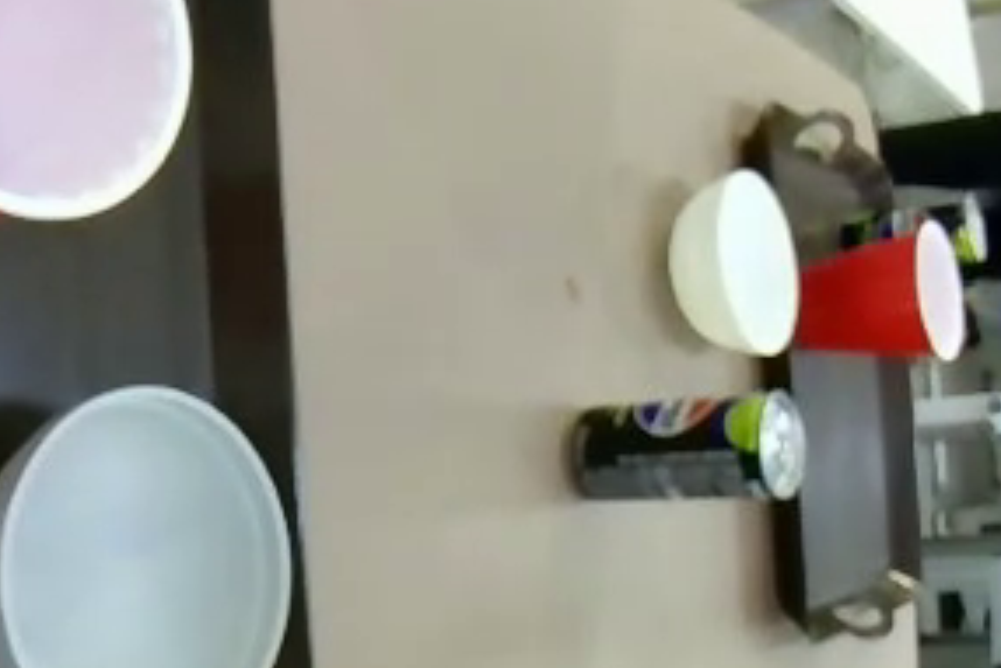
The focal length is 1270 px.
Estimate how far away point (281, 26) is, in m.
0.525
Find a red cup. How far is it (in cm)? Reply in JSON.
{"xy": [883, 299], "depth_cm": 88.1}
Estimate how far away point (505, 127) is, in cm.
66.7
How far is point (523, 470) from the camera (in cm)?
66.3
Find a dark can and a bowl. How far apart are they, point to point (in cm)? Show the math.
Dark can: pixel (663, 449), depth: about 62.5 cm
Bowl: pixel (127, 554), depth: about 43.2 cm
Offset in the image plane: about 23.5 cm
Depth offset = 62.5 - 43.2 = 19.3 cm
Straight-line distance = sqrt(offset in the image plane^2 + depth offset^2) = sqrt(23.5^2 + 19.3^2) = 30.4 cm
